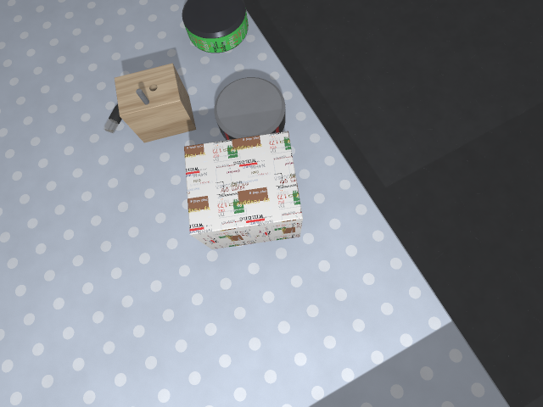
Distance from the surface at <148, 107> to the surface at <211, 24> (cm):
15.2
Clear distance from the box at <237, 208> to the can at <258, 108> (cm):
2.7
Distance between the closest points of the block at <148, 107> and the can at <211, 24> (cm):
6.9
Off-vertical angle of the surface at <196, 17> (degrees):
90
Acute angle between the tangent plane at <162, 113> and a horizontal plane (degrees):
90
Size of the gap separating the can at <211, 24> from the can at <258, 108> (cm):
6.9
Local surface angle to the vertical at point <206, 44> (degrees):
0
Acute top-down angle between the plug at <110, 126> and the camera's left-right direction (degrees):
70
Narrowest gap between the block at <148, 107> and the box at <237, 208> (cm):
7.0
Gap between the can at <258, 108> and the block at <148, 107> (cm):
3.0
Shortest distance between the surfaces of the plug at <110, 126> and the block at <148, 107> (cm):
1.4
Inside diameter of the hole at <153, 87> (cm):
0.9
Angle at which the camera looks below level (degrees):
73
